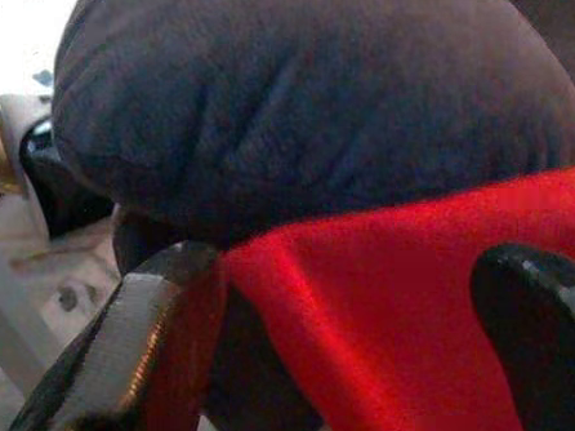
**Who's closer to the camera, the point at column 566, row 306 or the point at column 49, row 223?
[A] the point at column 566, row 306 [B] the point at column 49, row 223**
A

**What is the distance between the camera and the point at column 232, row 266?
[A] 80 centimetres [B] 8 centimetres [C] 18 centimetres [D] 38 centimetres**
C

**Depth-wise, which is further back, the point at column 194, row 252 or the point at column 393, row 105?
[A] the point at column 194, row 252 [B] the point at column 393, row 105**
B

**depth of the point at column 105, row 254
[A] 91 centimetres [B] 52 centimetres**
A

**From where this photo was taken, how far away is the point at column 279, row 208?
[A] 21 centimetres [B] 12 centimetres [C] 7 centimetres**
A

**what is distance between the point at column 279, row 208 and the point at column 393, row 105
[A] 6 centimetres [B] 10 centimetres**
A

